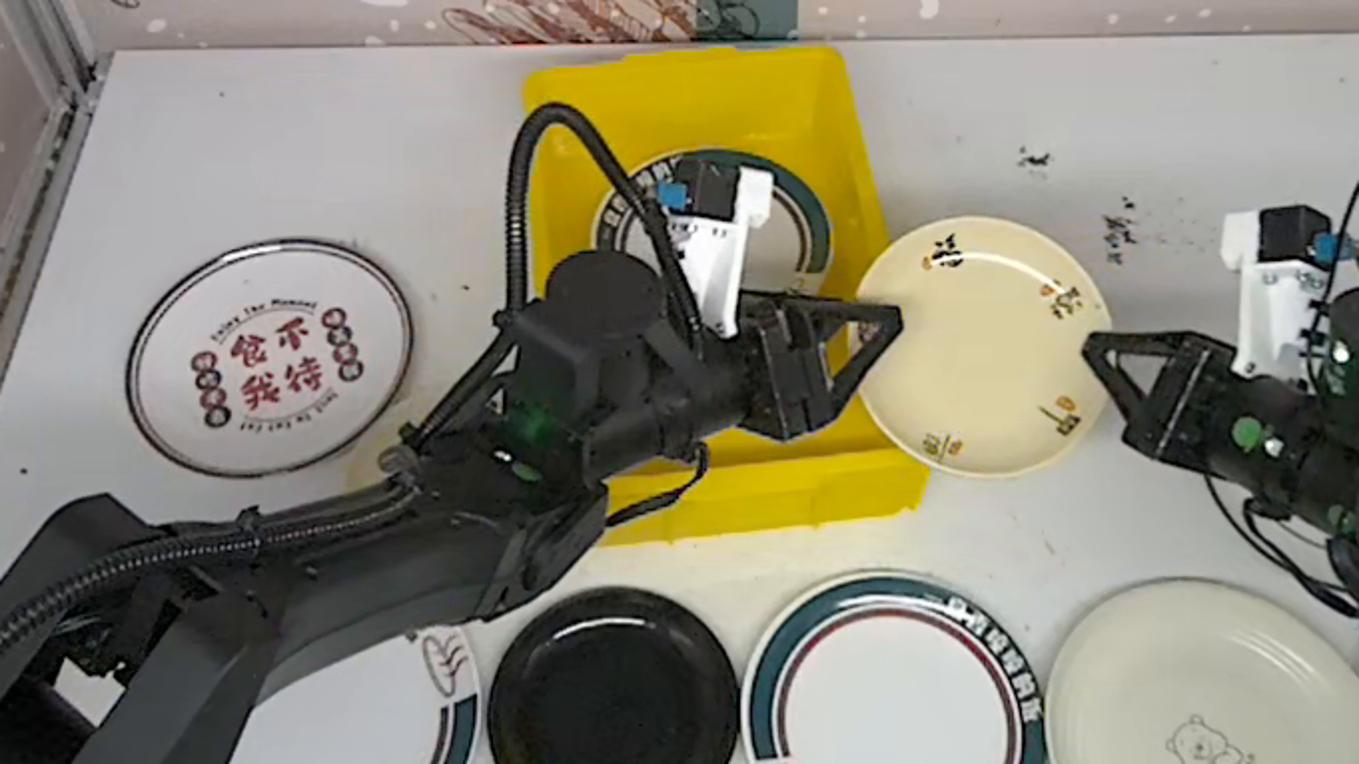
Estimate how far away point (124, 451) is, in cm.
99.6
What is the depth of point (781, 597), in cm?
92.1
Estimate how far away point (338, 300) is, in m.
1.08
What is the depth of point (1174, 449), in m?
0.73
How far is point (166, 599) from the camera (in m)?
0.50
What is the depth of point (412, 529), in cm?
59.5
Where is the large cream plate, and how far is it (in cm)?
(1224, 743), 86.3 cm
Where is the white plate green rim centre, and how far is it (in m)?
(893, 721), 0.865 m
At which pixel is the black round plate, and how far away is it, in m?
(613, 713), 0.865 m
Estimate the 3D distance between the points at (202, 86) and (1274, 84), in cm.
91.4
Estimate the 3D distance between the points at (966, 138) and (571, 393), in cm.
61.5
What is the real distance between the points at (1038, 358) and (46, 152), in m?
0.88
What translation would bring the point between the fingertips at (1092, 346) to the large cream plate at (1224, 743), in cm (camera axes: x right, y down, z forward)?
8.7, 24.0, 3.1
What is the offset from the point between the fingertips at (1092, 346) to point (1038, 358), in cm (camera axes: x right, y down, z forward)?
-2.9, 0.8, 0.9
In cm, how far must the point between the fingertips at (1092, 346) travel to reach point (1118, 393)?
4.3
